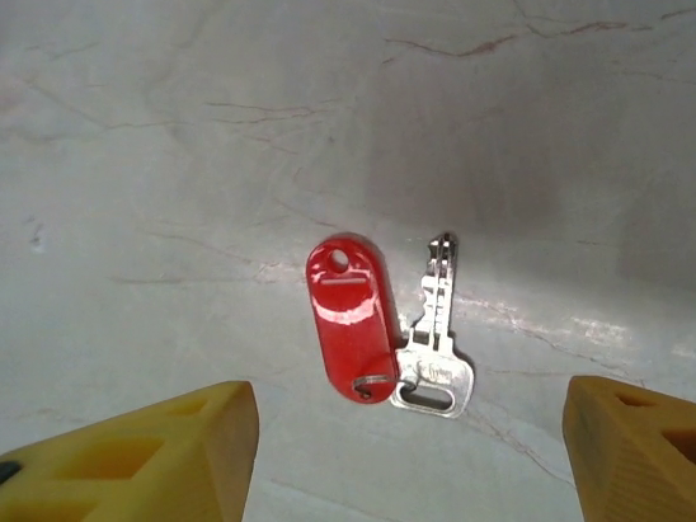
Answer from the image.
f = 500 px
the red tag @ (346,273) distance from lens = 5 inches
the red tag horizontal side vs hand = left
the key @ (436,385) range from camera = 5 inches
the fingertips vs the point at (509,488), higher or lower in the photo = higher
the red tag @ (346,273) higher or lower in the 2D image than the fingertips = higher
